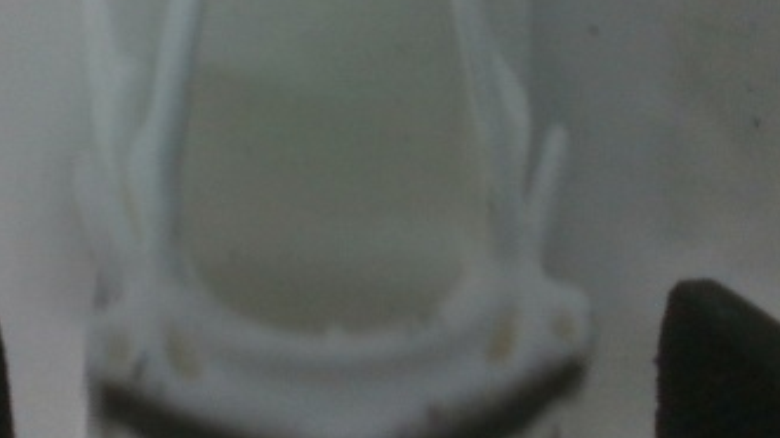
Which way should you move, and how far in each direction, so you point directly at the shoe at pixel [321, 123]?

0.002 m left and 0.020 m up

